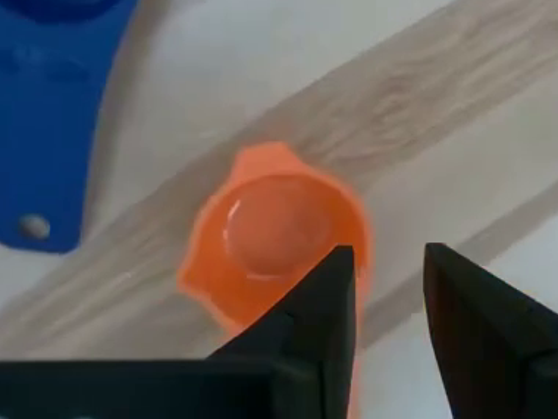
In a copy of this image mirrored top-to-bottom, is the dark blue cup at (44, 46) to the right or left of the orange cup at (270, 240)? Left
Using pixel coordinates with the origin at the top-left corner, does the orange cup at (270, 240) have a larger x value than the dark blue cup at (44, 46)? Yes
